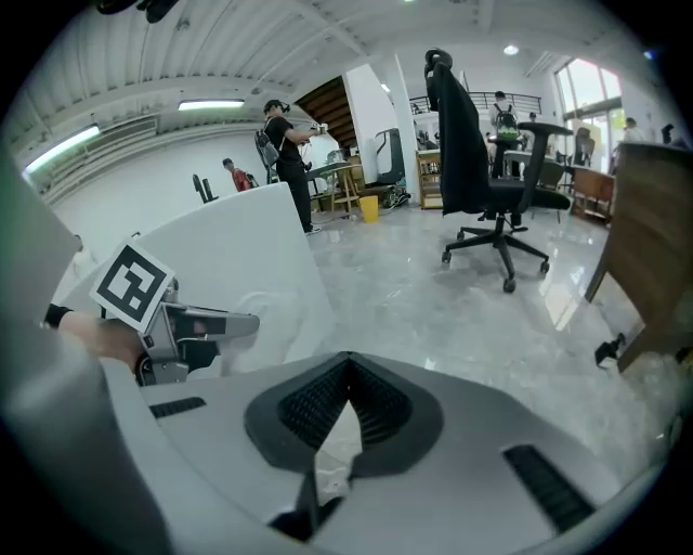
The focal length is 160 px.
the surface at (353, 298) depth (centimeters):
79.6
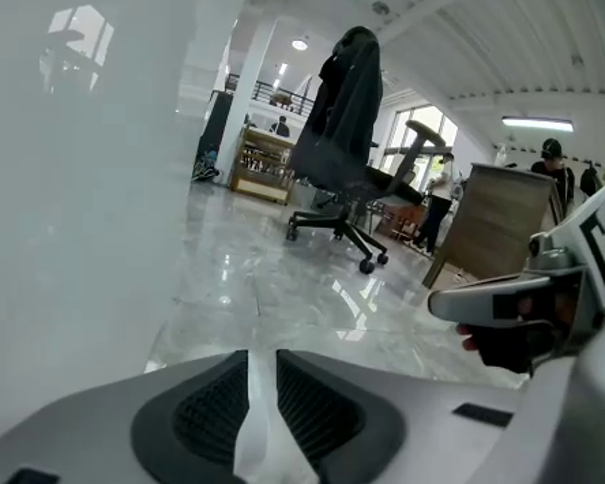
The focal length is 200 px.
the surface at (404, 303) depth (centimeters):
75.7
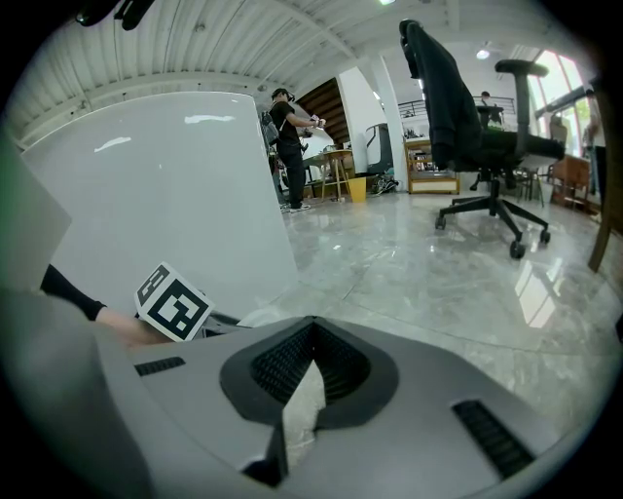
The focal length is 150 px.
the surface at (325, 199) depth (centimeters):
259.7
